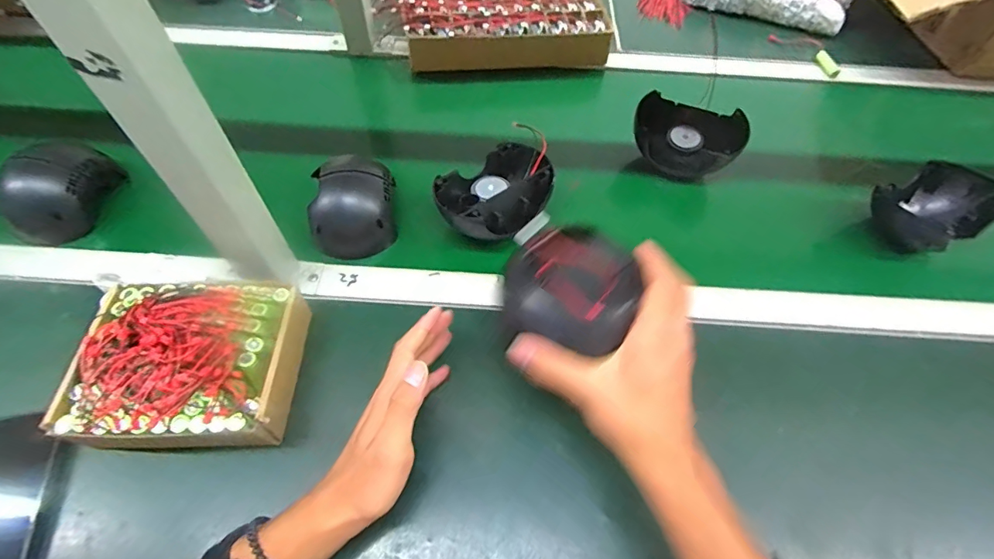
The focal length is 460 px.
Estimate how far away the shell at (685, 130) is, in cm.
57.1
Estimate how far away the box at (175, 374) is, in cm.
39.9
